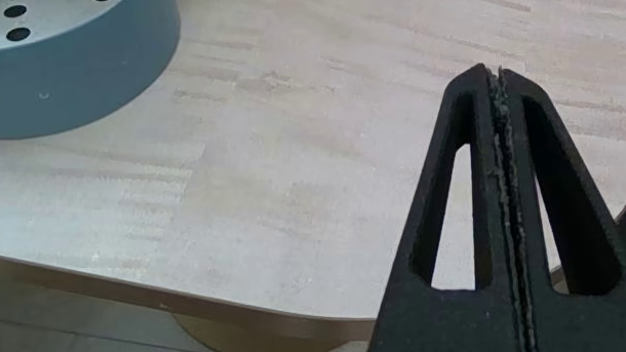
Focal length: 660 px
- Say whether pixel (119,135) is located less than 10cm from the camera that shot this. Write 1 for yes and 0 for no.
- 0
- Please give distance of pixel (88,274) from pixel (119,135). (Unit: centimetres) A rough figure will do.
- ~6cm
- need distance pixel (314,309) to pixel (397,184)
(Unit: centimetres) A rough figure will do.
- ~6cm
